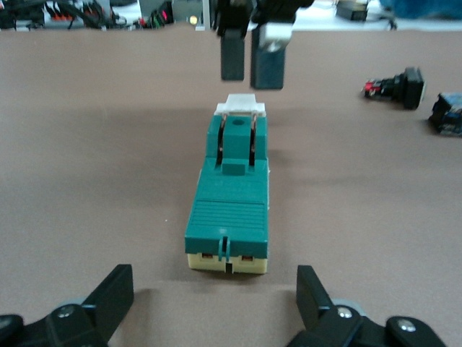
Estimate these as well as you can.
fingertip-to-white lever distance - 12.9 cm
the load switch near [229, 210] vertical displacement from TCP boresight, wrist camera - Up by 4.4 cm
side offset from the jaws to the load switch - Right by 0.8 cm
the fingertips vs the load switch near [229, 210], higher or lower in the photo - Lower
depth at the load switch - 15.6 cm
